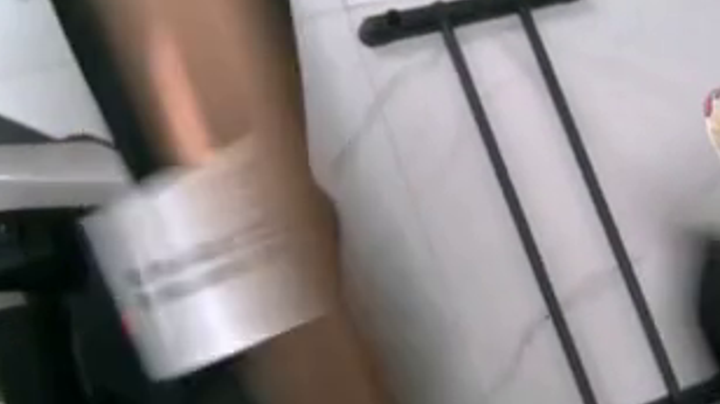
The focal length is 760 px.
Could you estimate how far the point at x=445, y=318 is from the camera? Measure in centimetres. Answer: The depth is 114.9 cm.
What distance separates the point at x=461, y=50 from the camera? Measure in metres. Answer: Approximately 1.275 m.
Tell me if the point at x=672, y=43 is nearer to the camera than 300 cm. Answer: Yes.
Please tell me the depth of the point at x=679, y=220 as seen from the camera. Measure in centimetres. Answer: About 123.0 cm from the camera.
